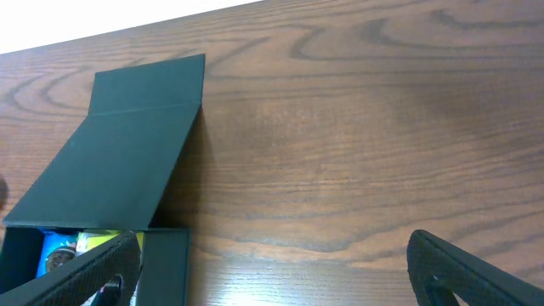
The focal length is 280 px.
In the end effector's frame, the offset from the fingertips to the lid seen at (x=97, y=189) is 198 mm left, 99 mm down and 193 mm forward.
